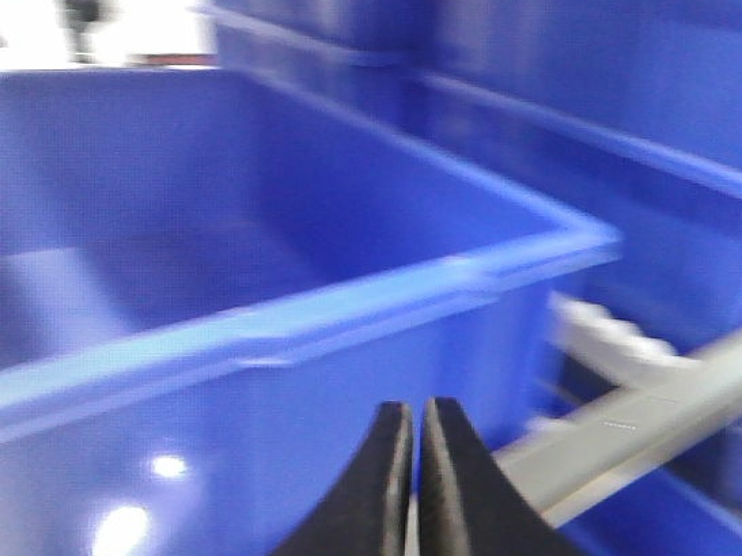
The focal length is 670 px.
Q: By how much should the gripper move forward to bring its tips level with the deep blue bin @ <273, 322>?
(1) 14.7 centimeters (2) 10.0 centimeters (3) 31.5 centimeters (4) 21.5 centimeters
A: 1
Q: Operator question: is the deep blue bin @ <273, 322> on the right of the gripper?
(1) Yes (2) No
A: 2
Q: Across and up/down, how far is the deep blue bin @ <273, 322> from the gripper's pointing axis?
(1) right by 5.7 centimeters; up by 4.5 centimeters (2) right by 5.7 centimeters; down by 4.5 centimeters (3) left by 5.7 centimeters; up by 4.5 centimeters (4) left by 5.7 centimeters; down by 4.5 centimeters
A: 4
